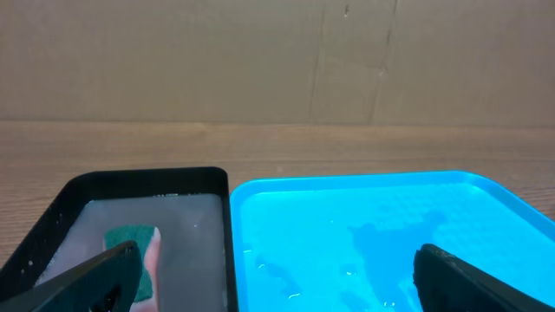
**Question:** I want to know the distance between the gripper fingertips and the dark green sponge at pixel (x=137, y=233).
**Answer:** 235 mm

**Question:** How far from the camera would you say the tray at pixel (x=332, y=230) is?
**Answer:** 342 mm

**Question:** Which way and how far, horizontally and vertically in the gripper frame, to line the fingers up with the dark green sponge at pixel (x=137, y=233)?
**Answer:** 140 mm left and 119 mm down

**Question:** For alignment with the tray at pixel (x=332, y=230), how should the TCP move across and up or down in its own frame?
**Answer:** 66 mm right and 159 mm down

